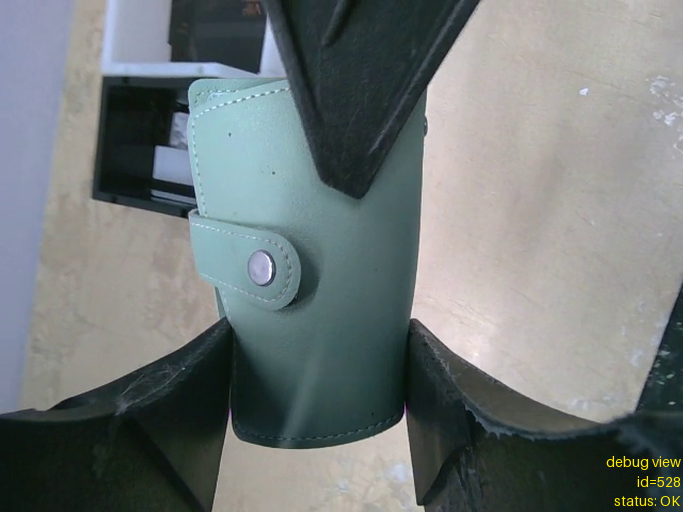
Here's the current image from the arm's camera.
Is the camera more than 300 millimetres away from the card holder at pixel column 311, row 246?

no

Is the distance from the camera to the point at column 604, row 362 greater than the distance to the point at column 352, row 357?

yes

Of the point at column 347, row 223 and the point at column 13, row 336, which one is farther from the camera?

point at column 13, row 336

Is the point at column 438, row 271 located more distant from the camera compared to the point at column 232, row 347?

yes

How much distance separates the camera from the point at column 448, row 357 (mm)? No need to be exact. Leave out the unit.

107

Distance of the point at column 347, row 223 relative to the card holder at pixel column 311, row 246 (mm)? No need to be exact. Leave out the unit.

12

